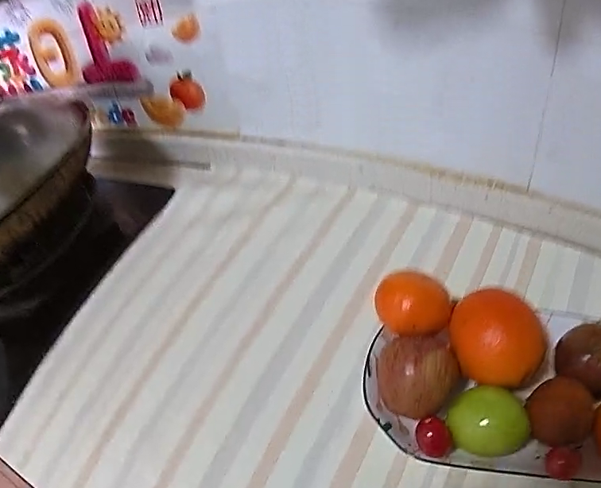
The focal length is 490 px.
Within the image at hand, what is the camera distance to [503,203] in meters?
0.50

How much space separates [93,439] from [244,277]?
227 millimetres

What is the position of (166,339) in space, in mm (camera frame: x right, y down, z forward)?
(-138, 90, 480)

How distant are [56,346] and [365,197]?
39.9cm

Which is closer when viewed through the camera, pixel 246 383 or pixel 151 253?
pixel 246 383

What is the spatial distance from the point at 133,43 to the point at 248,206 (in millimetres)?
294

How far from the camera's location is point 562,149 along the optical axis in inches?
17.00

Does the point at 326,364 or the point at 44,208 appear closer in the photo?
the point at 326,364

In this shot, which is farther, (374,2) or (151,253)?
(151,253)

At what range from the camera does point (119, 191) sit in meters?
0.69

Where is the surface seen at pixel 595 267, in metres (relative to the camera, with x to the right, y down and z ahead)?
(0.310, 0.012, 0.454)

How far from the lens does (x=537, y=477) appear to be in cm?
31.2

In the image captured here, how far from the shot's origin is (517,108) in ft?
1.42

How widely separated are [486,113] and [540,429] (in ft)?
1.01

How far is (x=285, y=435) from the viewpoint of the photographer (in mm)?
381

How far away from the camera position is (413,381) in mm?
327

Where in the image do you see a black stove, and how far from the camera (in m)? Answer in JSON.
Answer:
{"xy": [32, 322], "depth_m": 0.540}

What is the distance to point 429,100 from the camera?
1.567 ft
